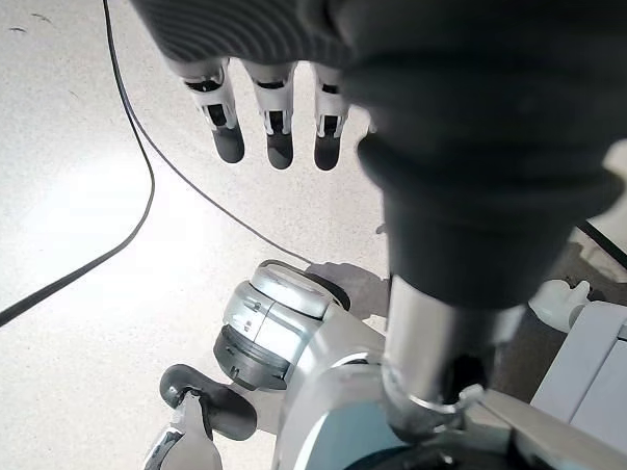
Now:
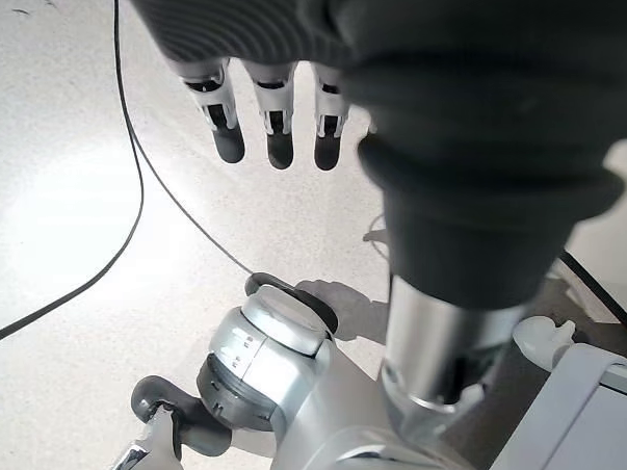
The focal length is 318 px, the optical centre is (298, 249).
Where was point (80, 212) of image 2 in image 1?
[92, 216]
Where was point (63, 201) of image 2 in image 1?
[76, 207]
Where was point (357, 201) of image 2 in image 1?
[358, 181]
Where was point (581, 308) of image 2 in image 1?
[596, 268]
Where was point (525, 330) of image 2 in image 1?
[541, 295]
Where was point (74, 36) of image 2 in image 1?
[70, 48]
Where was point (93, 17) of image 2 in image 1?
[86, 27]
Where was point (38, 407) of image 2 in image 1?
[71, 404]
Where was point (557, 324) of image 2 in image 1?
[572, 286]
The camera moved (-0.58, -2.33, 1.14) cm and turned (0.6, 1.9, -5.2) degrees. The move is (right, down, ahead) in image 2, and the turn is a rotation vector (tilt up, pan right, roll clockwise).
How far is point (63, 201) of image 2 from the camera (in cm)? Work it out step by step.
Same point in image 1: (76, 207)
Lens distortion: small
Corrected for the turn = (76, 207) rotated by (-0.6, -1.9, 5.2) degrees = (65, 189)
Disparity in y = 189 - 201 = -12 px
Pixels from centre = 189 - 249 = -60 px
Depth = (focal length * move down - pixels from centre * move ahead) / disparity = (318 * (-2.33) - (-60) * 1.14) / (-12) = (-740.94 - (-68.4)) / (-12) = -672.54 / (-12) = 56.0 cm
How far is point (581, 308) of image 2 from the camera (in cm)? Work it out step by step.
Same point in image 1: (596, 268)
Lens distortion: too large to triangulate
Depth by eye ≈ 71.7 cm
